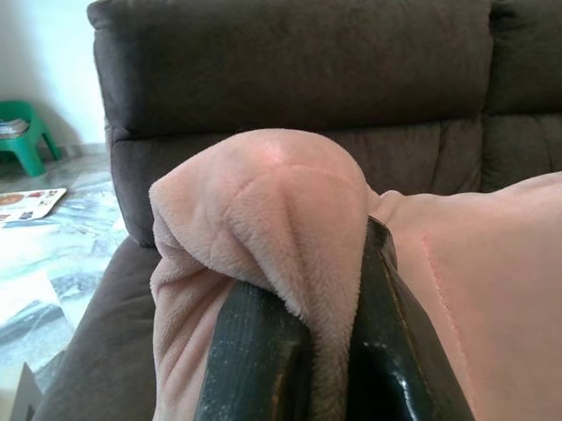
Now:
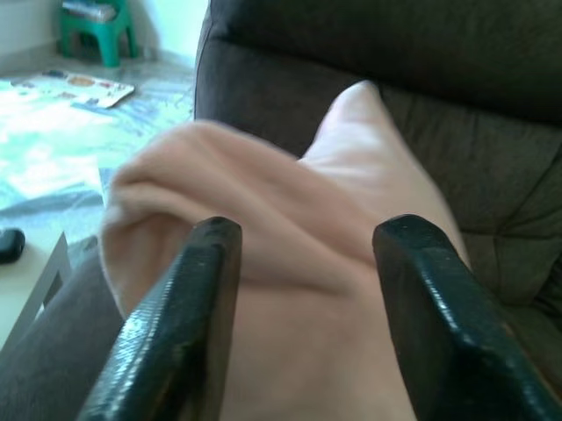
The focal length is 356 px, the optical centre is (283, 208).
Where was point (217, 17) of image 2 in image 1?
[115, 122]
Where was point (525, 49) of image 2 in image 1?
[378, 74]
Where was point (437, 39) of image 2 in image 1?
[306, 87]
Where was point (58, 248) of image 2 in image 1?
[24, 380]
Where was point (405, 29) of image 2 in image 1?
[276, 87]
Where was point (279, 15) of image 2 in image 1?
[167, 106]
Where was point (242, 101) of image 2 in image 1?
hidden
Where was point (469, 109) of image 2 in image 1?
[355, 131]
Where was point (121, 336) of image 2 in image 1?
on the gripper
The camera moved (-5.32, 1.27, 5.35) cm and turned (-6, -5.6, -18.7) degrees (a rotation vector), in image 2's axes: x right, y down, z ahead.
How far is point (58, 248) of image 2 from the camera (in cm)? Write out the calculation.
Match in image 1: (24, 380)
Lens distortion: small
With the camera's turn undone = (24, 380) rotated by (6, 5.6, 18.7) degrees = (49, 251)
Shift in x = 49 - 58 = -9 px, too small to triangulate
Depth by eye ≈ 68.3 cm
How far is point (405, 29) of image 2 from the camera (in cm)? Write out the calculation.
Match in image 1: (276, 87)
Lens distortion: small
With the camera's turn undone = (276, 87) rotated by (6, 5.6, 18.7) degrees = (358, 53)
Shift in x = 358 - 405 = -47 px
Pixels from centre = 358 - 283 = 75 px
Depth = (focal length * move right - pixels from centre * move ahead) / shift = (356 * (-5.32) - 75 * 5.35) / (-47) = (-1893.92 - 401.25) / (-47) = -2295.17 / (-47) = 48.8 cm
